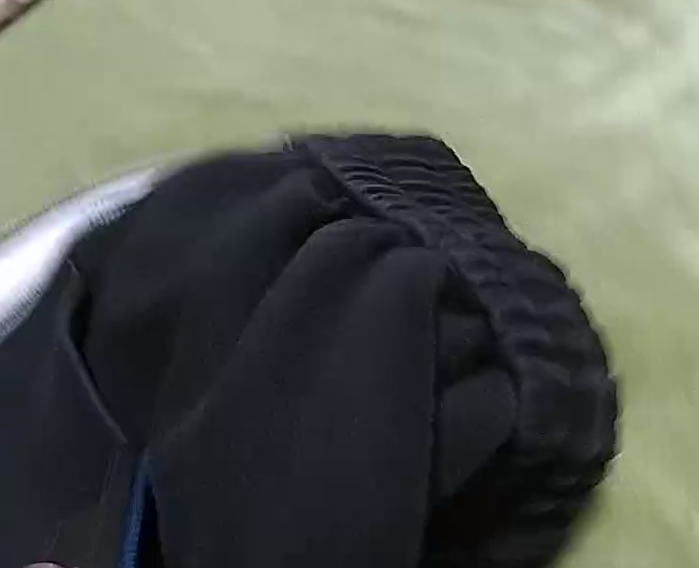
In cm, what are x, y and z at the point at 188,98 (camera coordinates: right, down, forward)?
(-8.8, -10.7, 32.3)

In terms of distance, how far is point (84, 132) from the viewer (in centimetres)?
32.7

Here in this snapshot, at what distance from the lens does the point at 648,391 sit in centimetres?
16.5

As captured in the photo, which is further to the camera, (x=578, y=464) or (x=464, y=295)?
(x=464, y=295)

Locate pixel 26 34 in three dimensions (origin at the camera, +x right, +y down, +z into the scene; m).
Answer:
(-0.298, -0.251, 0.485)

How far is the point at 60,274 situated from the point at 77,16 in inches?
16.28

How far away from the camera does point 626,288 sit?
0.188m

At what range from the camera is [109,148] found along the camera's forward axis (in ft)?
1.014

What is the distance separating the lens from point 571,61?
0.895 feet

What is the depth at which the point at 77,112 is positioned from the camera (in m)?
0.347

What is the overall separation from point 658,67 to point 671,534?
0.724 feet

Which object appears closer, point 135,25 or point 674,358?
point 674,358

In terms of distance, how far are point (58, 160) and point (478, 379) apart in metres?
0.293

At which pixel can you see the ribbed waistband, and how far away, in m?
[523, 313], 0.118 m

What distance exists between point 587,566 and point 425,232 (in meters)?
0.097

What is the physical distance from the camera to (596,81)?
0.849 feet

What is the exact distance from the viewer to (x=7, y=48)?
476mm

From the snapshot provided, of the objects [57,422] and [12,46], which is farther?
[12,46]
